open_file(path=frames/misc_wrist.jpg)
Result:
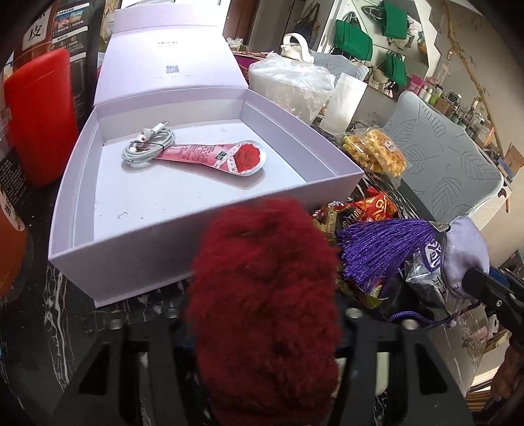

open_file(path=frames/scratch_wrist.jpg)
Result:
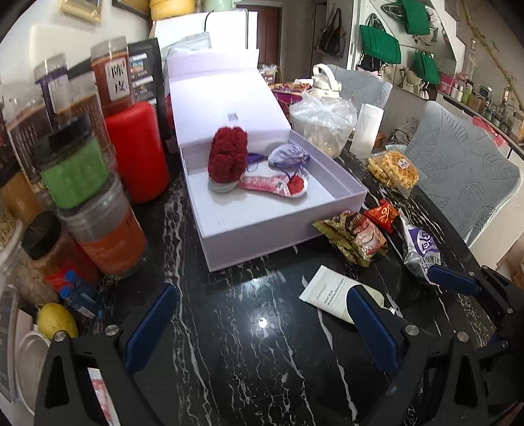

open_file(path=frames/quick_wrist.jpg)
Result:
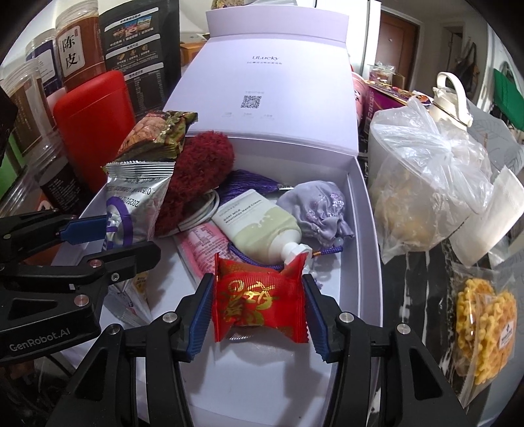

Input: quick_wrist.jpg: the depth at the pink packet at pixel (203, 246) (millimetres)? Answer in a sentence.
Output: I'd say 158mm.
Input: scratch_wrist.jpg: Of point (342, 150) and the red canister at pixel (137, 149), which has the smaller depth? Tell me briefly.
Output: The red canister at pixel (137, 149).
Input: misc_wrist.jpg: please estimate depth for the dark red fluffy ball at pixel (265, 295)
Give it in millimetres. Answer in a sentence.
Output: It's about 68mm away.
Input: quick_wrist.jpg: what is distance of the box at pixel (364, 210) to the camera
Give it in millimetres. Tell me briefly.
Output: 133mm from the camera.
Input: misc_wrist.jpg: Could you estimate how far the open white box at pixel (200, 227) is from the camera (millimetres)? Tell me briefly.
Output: 95mm or so.
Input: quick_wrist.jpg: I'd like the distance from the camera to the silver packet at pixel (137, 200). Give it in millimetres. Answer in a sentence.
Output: That's 103mm.
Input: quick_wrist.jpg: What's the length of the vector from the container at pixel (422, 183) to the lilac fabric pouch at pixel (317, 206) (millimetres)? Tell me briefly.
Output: roughly 87mm
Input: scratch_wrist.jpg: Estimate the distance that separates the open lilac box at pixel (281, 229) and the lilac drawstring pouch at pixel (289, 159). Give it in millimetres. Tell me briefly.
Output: ~174mm
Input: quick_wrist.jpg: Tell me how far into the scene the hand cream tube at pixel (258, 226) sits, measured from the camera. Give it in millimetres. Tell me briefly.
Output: Estimated at 154mm.
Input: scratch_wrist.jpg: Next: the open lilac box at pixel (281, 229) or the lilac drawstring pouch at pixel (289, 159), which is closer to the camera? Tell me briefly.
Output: the open lilac box
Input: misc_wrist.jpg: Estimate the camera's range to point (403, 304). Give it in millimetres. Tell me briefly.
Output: 143mm.
